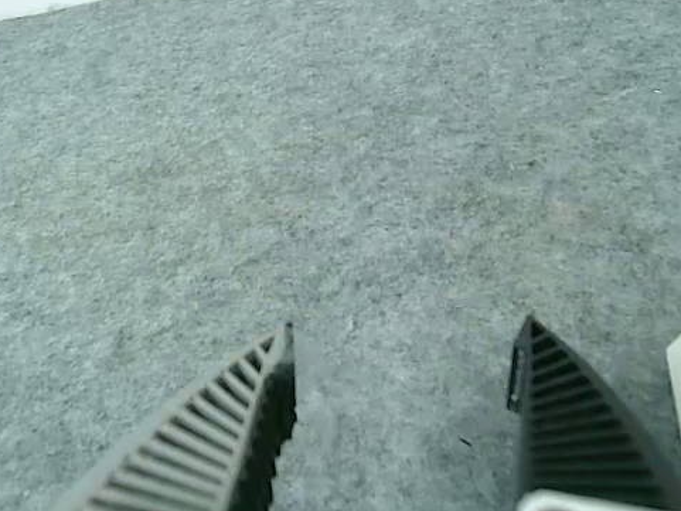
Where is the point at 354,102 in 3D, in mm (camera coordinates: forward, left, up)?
(314, -7, 76)

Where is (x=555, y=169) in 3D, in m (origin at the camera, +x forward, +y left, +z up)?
(0.256, -0.087, 0.035)

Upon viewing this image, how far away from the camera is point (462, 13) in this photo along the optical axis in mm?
336

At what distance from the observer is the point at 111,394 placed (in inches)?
9.66

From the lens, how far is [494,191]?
0.257 meters

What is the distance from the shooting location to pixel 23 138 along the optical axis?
365 millimetres

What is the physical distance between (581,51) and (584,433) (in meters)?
0.249

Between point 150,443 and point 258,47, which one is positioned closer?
point 150,443

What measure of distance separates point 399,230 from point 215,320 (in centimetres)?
8.1

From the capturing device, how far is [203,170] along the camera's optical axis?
310 millimetres

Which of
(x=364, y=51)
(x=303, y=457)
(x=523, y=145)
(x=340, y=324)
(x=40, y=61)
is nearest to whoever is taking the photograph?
(x=303, y=457)

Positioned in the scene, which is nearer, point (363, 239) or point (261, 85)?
point (363, 239)

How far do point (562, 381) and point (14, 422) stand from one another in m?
0.219

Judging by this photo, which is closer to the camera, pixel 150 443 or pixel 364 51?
pixel 150 443

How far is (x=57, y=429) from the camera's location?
242mm

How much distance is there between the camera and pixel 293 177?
29.2 centimetres

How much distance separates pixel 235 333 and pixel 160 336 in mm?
32

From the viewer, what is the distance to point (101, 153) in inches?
13.34

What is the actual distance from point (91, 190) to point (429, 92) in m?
0.174

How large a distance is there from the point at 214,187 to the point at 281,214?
42 mm

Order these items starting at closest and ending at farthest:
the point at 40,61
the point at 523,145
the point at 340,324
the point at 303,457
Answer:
the point at 303,457 → the point at 340,324 → the point at 523,145 → the point at 40,61

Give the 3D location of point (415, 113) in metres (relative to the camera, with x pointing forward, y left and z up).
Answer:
(0.298, -0.035, 0.067)

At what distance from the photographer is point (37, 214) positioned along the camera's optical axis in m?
0.321
